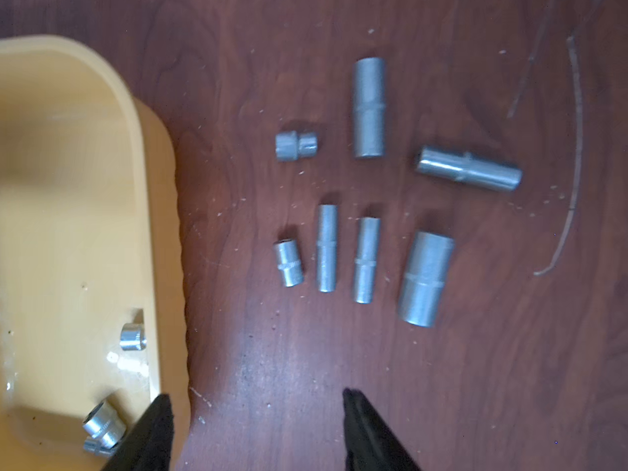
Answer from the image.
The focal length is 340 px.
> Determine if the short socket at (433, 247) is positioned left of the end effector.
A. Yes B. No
B. No
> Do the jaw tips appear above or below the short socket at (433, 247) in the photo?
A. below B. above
A. below
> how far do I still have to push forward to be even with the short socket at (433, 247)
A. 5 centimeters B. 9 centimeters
B. 9 centimeters
